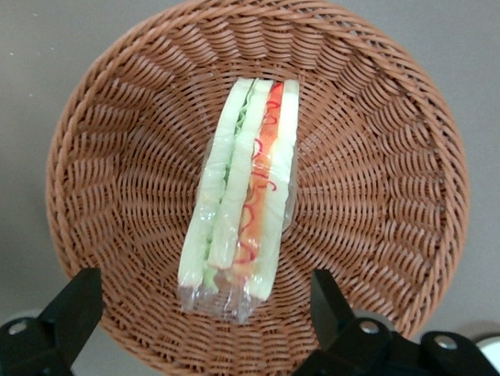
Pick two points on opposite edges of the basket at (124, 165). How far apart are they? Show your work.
Actual size ≈ 28.9 cm
Edge pixels: (55, 244), (453, 120)
Apparent size = √((453 − 55)² + (244 − 120)²) = 417 px
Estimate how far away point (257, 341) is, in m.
0.295
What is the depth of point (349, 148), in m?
0.271
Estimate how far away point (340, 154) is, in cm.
27.3
